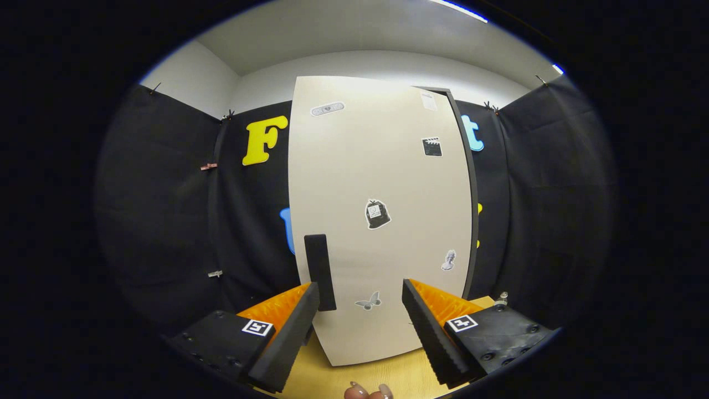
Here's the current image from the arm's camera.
Which one is less deep in the scene, the surface at 447,106 or the surface at 253,102?
Answer:
the surface at 447,106
depth check: the surface at 454,143 vs the surface at 507,145, which is farther
Answer:
the surface at 507,145
Camera distance of the surface at 275,196 in mm?
Answer:
803 mm
Is the surface at 440,128 at a shallower depth than the surface at 461,94? (Y/N)
Answer:
Y
what is distance between the surface at 440,128 and the surface at 253,102
[mm]
Answer:
1218 mm
